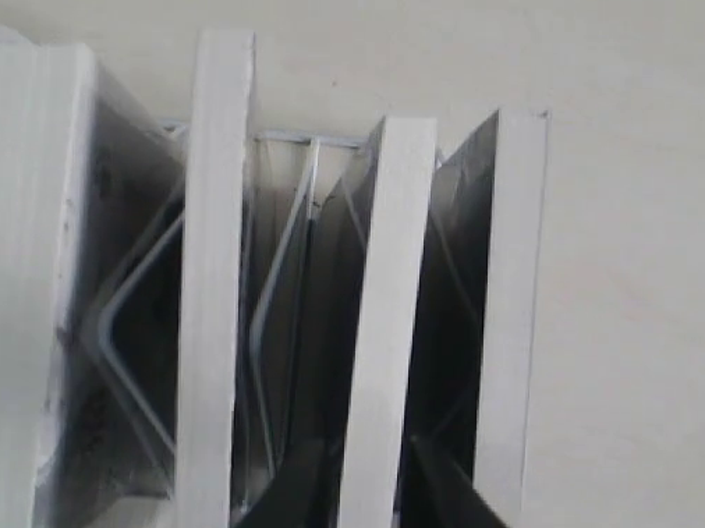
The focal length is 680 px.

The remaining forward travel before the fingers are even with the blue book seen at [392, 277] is 3.6 centimetres.
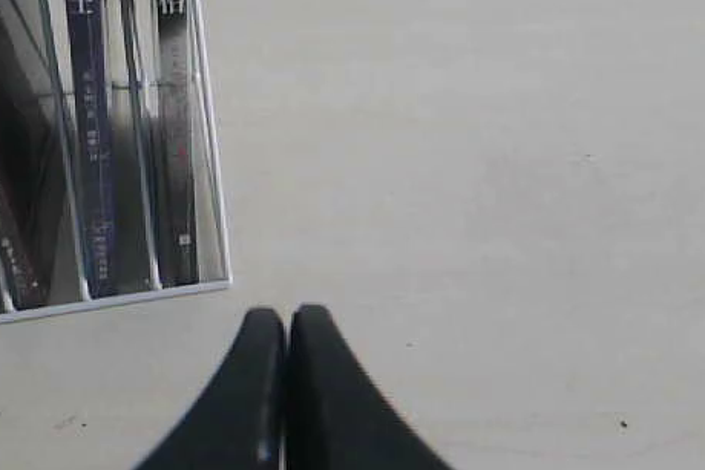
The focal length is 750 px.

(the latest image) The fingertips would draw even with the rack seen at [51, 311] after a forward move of 19.9 centimetres.
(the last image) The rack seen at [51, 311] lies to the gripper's left.
